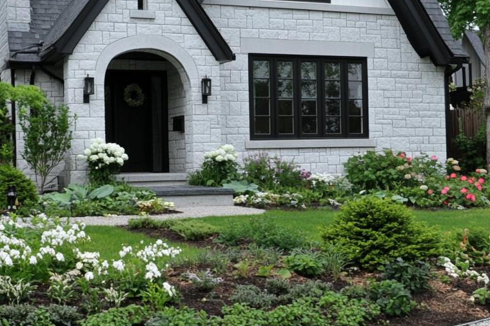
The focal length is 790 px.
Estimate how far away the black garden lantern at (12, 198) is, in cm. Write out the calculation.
Opposite edges: (11, 184), (11, 211)
Actual size ~ 39.6 cm
Size in pixels = 211 - 184 = 27 px
Distance = focal length * actual size / size in pixels = 790 * 39.6 / 27 = 1158.7 cm
